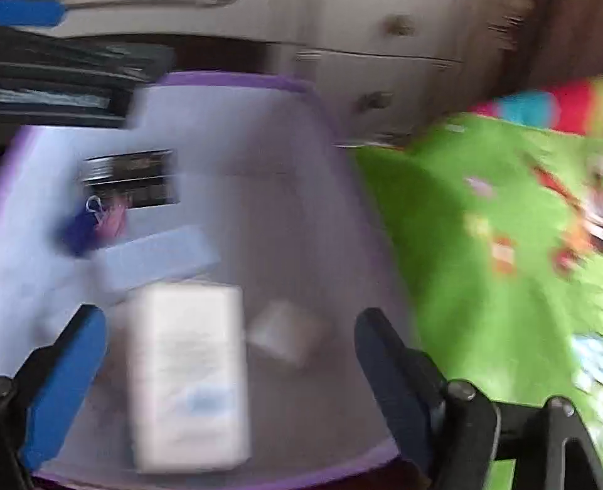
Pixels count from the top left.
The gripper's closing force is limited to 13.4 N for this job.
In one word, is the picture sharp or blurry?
Blurry

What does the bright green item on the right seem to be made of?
Printed fabric

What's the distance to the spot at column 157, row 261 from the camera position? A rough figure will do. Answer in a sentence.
The spot at column 157, row 261 is at a depth of 28 cm.

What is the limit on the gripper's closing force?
13.4 N

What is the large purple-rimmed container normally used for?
It is normally used for storing or carrying things.

